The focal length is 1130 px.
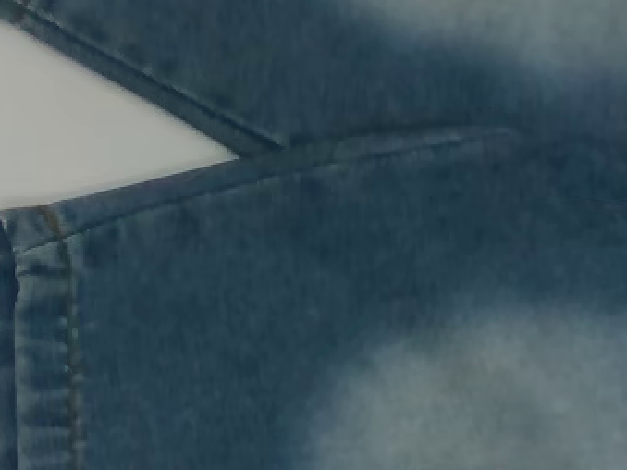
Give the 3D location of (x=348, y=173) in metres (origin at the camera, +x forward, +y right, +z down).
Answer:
(0.329, 0.010, -0.018)

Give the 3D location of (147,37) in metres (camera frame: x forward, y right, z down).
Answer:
(0.325, -0.047, -0.056)

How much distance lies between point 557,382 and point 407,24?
115 mm

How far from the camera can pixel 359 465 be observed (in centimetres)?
31.3

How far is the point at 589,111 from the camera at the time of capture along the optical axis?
1.144 ft

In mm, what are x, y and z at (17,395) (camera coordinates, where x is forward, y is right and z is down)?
(296, -78, 42)

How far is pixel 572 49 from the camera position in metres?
0.355

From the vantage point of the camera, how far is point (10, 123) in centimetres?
31.8

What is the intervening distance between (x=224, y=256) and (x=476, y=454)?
91 mm

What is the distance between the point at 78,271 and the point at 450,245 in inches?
4.19

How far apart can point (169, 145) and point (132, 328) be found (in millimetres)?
55

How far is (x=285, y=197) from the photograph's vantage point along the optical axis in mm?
324

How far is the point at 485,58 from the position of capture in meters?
0.347

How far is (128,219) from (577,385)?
137mm

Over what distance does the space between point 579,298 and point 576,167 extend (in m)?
0.040

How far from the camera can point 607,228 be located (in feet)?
1.114

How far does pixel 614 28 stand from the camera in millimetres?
361

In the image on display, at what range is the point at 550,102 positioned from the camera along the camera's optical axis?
34.7 cm
